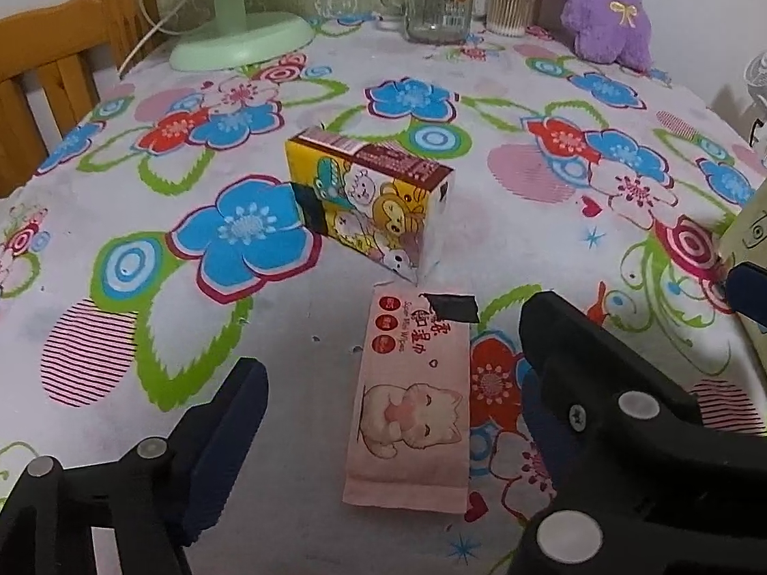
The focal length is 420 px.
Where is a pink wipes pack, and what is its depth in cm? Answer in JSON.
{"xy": [408, 456], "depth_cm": 12.4}
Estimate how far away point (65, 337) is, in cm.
15.3
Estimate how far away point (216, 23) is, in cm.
42.4
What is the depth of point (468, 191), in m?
0.234
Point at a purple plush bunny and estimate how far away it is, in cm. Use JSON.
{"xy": [605, 16], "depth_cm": 40.0}
